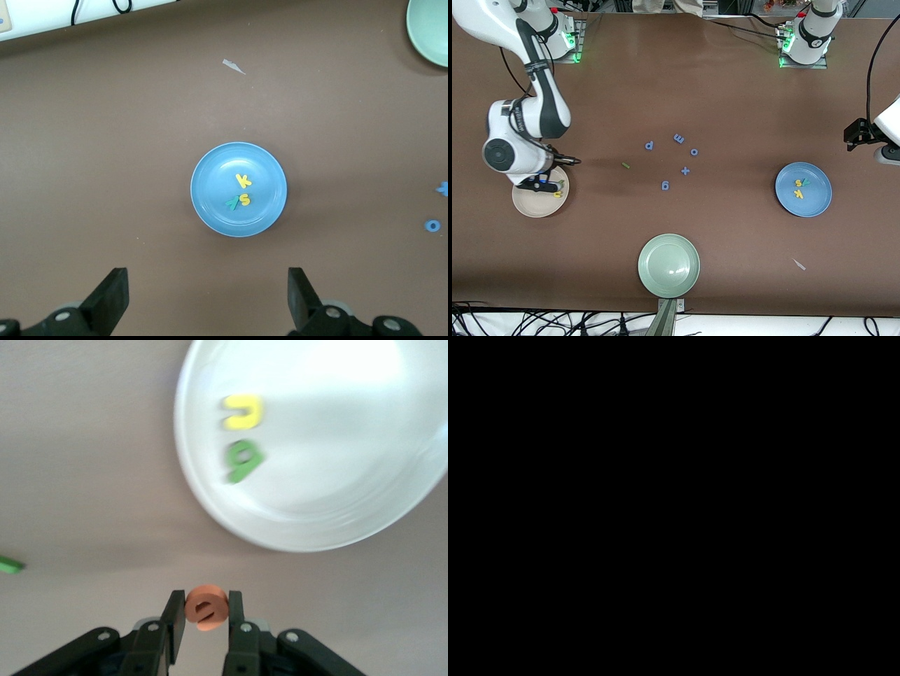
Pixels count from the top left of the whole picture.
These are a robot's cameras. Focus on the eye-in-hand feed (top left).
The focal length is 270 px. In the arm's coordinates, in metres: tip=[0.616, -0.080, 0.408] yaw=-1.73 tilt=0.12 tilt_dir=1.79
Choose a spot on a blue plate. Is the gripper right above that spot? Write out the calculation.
Blue plate: pixel (211, 182)
Going straight down, the gripper lands at: (243, 174)
Offset right in the image ≈ -0.068 m
Offset up in the image ≈ -0.016 m
Image right, in the arm's axes = (cos(yaw), sin(yaw)) = (cos(-1.73), sin(-1.73)) = (-0.159, -0.987)
Image up, in the arm's axes = (-sin(yaw), cos(yaw)) = (0.987, -0.159)
Move = offset right × image right + offset up × image up = -0.068 × (-0.159, -0.987) + (-0.016) × (0.987, -0.159) = (-0.005, 0.070) m
Goal = tip + move = (0.616, -0.080) + (-0.005, 0.070) = (0.611, -0.010) m
Length of the move = √((-0.005)² + 0.070²) = 0.070 m
Lined up (within 0.02 m)? 0.070 ≥ 0.02, so no
